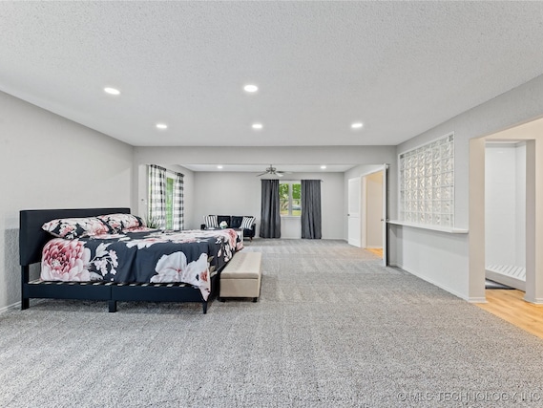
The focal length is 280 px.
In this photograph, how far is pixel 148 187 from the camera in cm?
598

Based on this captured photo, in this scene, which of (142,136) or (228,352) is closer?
(228,352)

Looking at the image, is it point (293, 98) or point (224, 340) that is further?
point (293, 98)

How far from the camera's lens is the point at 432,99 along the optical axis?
3108mm

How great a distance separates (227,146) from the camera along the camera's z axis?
545 centimetres

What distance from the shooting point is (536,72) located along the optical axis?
8.06 feet

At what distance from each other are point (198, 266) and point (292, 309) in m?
1.15

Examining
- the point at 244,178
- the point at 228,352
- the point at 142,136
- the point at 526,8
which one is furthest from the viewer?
the point at 244,178

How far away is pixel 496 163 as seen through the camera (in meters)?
4.43

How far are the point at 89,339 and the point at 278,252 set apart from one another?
4.77 meters

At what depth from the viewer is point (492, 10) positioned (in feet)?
5.47

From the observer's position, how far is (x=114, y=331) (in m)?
2.55

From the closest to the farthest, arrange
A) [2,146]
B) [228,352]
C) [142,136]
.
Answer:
[228,352] < [2,146] < [142,136]

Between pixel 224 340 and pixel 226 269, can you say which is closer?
pixel 224 340

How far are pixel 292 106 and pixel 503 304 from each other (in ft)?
11.5

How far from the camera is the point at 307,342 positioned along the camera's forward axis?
2364 millimetres

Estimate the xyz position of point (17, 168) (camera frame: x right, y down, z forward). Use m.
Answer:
(-2.89, -0.40, 3.11)

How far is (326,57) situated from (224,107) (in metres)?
1.49

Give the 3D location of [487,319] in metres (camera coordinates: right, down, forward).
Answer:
(2.22, 1.19, 2.91)

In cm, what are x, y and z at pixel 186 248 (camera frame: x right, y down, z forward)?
(-93, 49, 301)

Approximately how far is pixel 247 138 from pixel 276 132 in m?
0.61

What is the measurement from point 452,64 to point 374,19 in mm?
1015

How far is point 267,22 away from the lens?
1.74m
